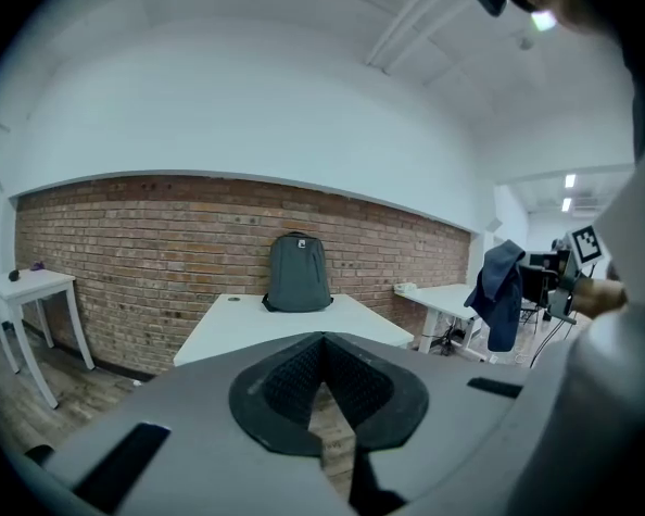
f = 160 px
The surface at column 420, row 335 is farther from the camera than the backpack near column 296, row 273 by seven hundred forty millimetres.
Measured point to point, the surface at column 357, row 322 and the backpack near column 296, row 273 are three hundred fifty-one millimetres apart.
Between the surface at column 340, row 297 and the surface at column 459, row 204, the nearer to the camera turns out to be the surface at column 340, row 297.
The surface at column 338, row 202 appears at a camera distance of one thousand fifty-nine millimetres.
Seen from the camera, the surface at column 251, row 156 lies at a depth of seven hundred eighteen millimetres.
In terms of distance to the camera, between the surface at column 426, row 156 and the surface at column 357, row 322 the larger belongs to the surface at column 426, row 156.
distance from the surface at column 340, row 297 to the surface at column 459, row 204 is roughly one thousand five hundred fifty-three millimetres
